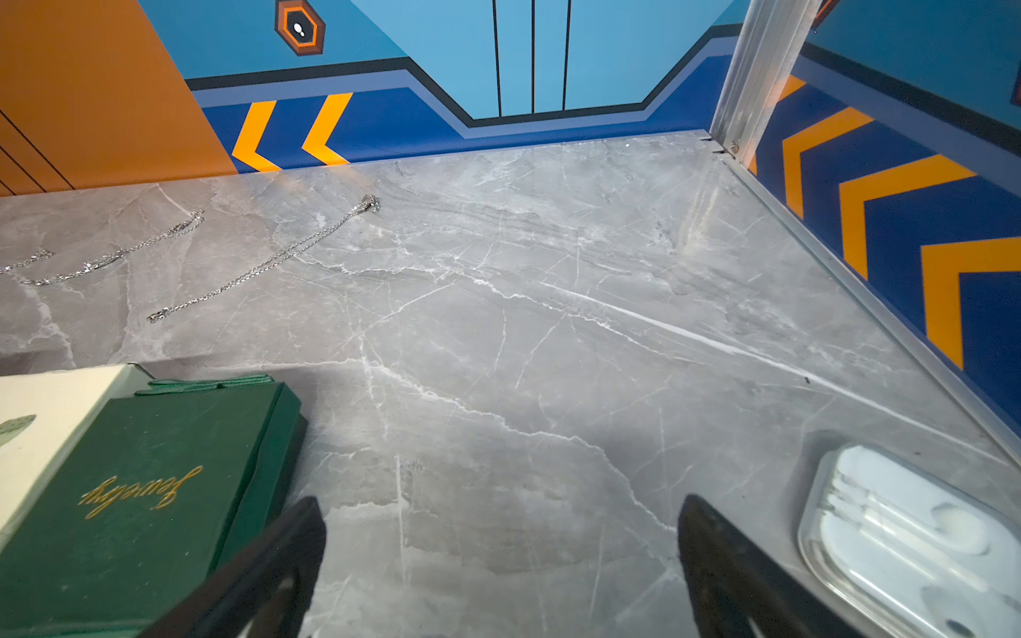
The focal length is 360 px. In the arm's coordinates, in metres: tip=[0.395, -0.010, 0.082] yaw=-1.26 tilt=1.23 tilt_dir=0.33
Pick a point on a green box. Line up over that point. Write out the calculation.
Green box: pixel (139, 497)
Where the gripper would land: (512, 573)
Gap right in the image ≈ -0.146 m
Gap up in the image ≈ 0.017 m
Image right, in the arm's axes = (cos(yaw), sin(yaw)) = (cos(-1.26), sin(-1.26)) = (0.306, -0.952)
Image up, in the arm's axes = (-sin(yaw), cos(yaw)) = (0.952, 0.306)
Move = gap right * image right + gap up * image up = -0.146 * (0.306, -0.952) + 0.017 * (0.952, 0.306) = (-0.028, 0.144) m
New position = tip + move = (0.395, -0.010) + (-0.028, 0.144) = (0.367, 0.134) m
Length of the move = sqrt((-0.028)^2 + 0.144^2) = 0.147 m
Lined up already (within 0.02 m)? 0.147 >= 0.02, so no
